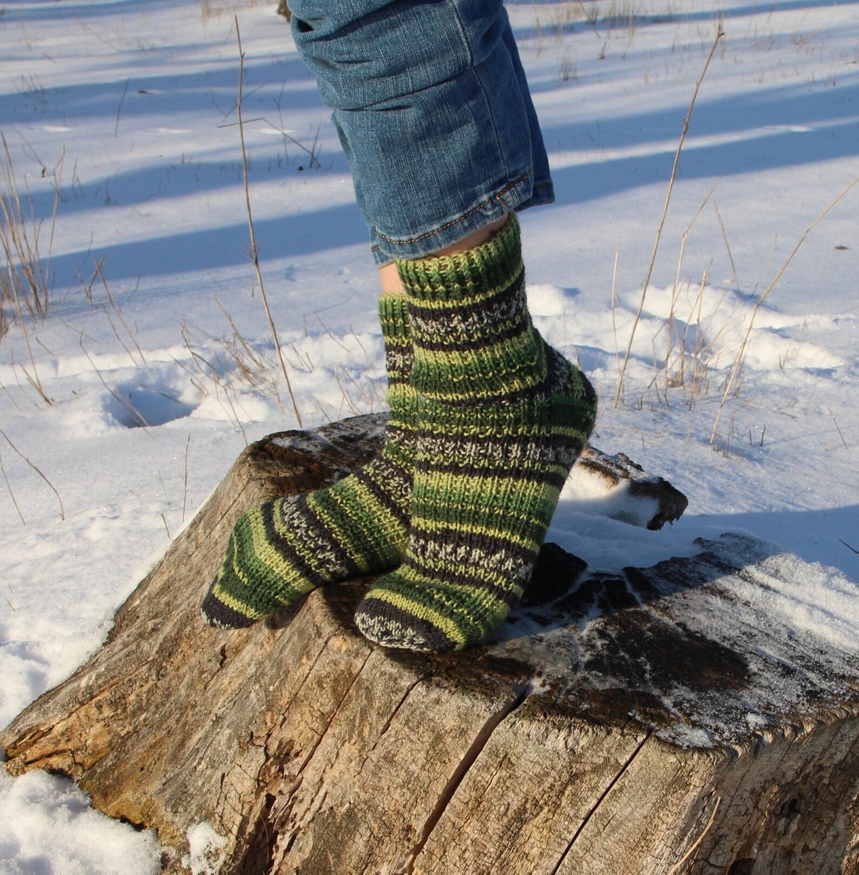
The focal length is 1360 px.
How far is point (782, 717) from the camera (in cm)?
99.0
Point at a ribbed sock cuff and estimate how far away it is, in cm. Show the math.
Pixel: (465, 270)
Endpoints: (406, 290), (521, 250)
Span in pixels = √((521 - 406)² + (290 - 250)²) = 122 px
Physical span ≈ 9.2 cm
Depth = focal length · physical span / span in pixels = 1360 · 9.2 / 122 = 102.6 cm
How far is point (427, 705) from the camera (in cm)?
101.2
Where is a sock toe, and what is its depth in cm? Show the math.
Pixel: (399, 628)
Endpoints: (356, 611), (455, 648)
Span in pixels = √((455 - 356)² + (648 - 611)²) = 106 px
Physical span ≈ 8.1 cm
Depth = focal length · physical span / span in pixels = 1360 · 8.1 / 106 = 103.9 cm
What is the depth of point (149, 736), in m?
1.219
